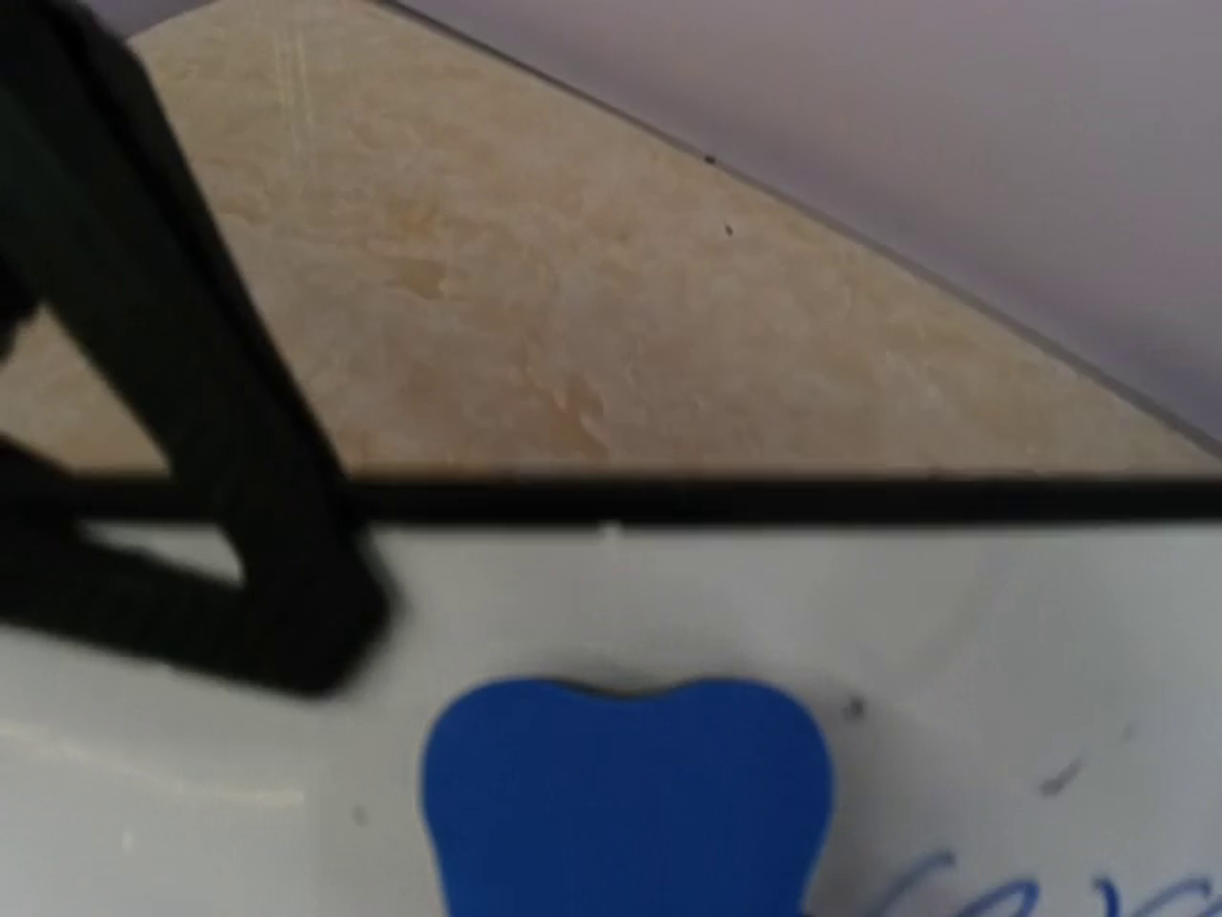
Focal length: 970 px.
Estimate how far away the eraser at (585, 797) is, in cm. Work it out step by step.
True size ≈ 3.8 cm
Endpoints: (422, 797), (831, 797)
Size in pixels = 831 - 422 = 409 px
Depth = focal length · true size / size in pixels = 970 · 3.8 / 409 = 9.0 cm
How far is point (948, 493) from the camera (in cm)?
10.7
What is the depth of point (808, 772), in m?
0.087
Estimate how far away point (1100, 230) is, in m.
0.464
